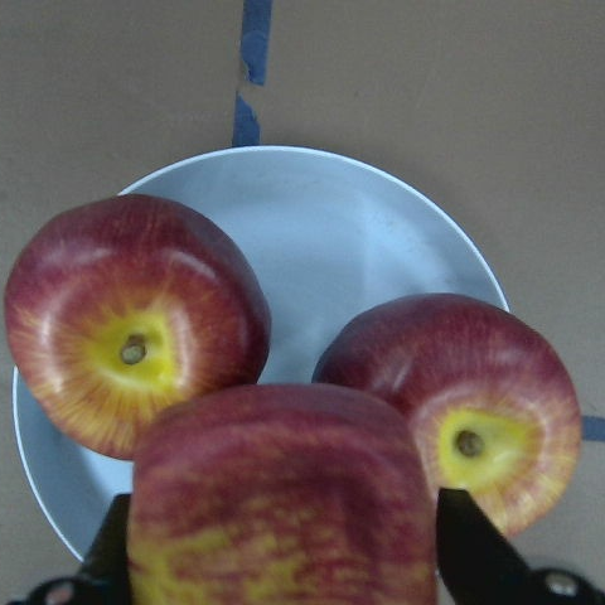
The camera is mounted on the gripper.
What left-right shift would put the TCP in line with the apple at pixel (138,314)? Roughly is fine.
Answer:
About 4 cm left, I think.
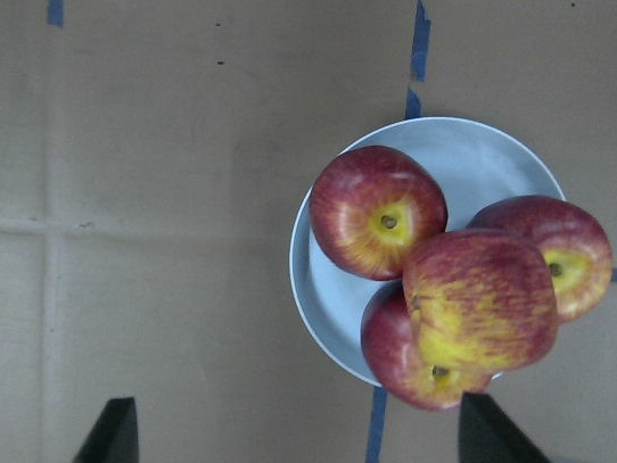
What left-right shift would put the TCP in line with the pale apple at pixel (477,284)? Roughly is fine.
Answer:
About 9 cm right, I think.
